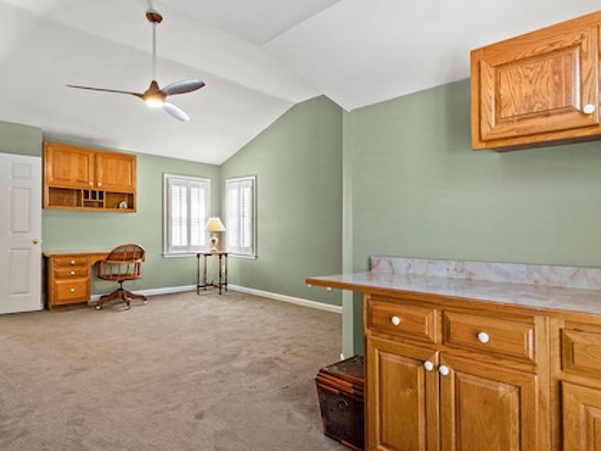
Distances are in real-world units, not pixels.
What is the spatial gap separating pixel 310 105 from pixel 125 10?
293 centimetres

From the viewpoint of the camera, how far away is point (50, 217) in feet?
19.7

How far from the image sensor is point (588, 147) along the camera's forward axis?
178 centimetres

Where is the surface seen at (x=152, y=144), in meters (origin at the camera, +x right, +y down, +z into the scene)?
(-2.50, -1.38, 6.71)

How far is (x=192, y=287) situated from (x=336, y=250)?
3.30 meters

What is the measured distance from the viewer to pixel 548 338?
131 centimetres

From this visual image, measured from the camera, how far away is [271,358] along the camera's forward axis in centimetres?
354

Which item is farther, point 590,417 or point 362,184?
point 362,184

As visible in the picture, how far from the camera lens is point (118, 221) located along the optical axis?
6.73m

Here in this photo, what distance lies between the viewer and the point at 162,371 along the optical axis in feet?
10.6

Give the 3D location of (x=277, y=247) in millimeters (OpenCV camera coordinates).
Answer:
(-380, 383, 6618)

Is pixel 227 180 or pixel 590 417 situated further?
pixel 227 180

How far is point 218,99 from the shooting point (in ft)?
19.2

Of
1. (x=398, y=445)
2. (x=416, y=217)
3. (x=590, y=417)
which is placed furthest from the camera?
(x=416, y=217)

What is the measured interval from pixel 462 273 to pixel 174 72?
441cm

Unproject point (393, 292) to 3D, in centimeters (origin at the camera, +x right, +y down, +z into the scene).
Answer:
(42, 30, 172)

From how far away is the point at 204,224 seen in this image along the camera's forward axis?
773 cm

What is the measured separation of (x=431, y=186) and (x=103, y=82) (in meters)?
4.45

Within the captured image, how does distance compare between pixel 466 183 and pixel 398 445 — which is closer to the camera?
pixel 398 445

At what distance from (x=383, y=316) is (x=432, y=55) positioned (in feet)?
4.99

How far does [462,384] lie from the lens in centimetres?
152

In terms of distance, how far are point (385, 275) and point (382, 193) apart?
60 cm

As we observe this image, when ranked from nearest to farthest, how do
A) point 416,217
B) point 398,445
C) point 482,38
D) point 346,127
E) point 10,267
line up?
point 398,445
point 482,38
point 416,217
point 346,127
point 10,267
